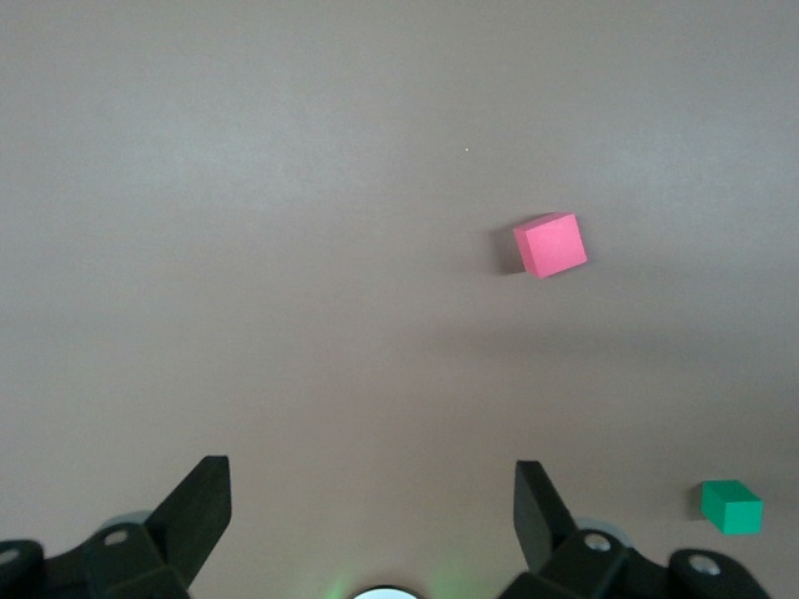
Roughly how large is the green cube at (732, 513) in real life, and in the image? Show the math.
Actual size ≈ 6.9 cm
Endpoints: (732, 481), (732, 533)
Size in pixels = 533 - 481 = 52 px
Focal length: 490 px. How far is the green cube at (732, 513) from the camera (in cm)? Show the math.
Depth = focal length × actual size / size in pixels = 490 × 6.9 / 52 = 65.0 cm
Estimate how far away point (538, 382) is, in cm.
65.6
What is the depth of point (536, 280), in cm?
62.6
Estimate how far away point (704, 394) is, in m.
0.66
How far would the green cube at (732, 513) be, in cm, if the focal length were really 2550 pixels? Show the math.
Depth = focal length × actual size / size in pixels = 2550 × 6.9 / 52 = 338.4 cm
